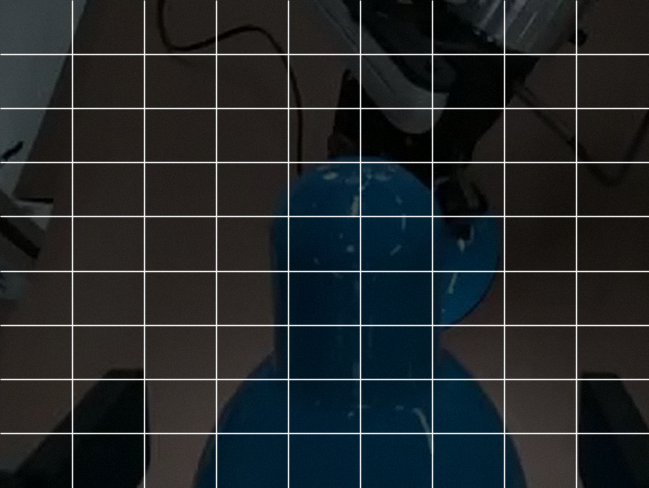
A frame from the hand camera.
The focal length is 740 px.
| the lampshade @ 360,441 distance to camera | 16.5 cm |
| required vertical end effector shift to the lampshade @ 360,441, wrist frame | 1.7 cm down |
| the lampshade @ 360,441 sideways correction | 0.2 cm left |
